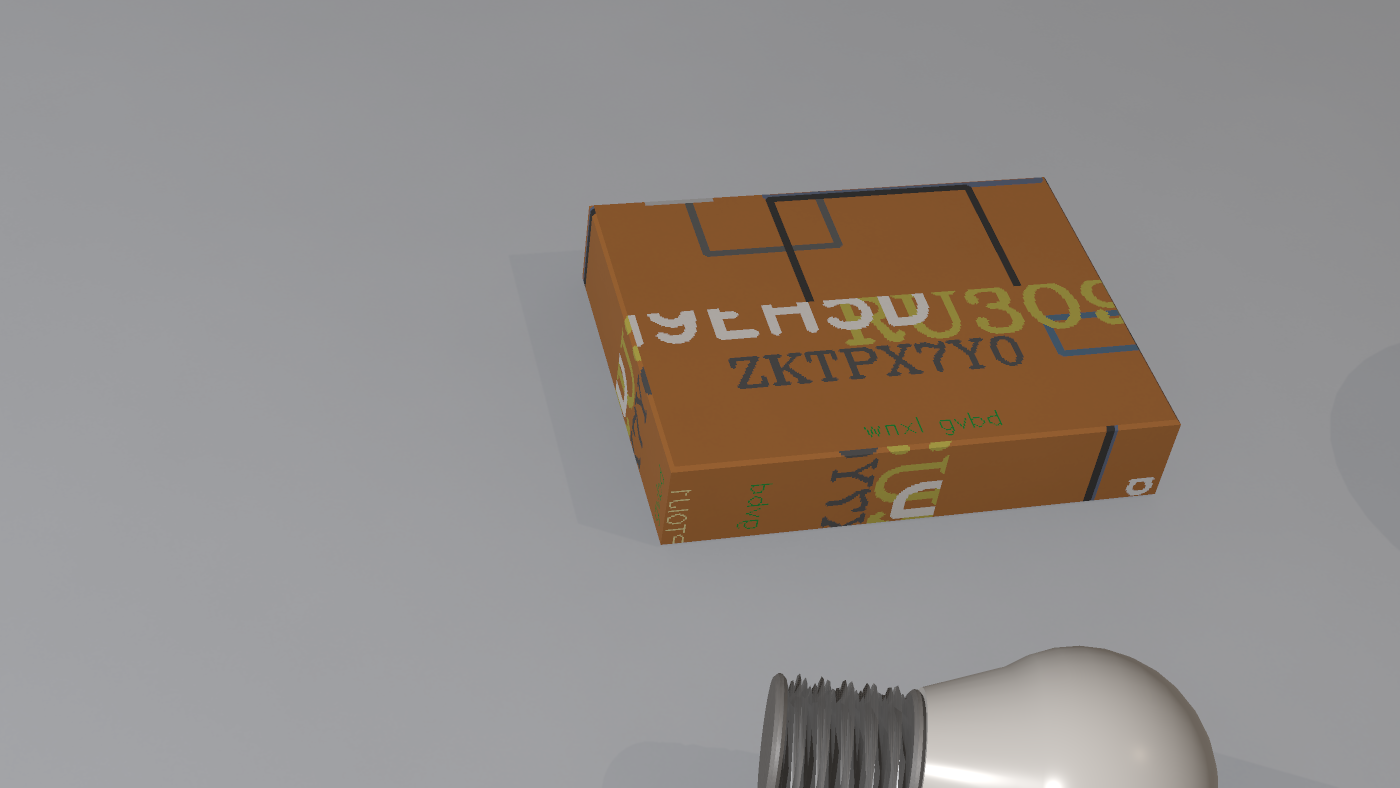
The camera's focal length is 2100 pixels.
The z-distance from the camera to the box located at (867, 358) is 0.44 meters.
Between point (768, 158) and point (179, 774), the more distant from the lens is point (768, 158).
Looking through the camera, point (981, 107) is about 0.55 meters away.
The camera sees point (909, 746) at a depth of 0.36 meters.
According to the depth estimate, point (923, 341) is 0.45 meters from the camera.
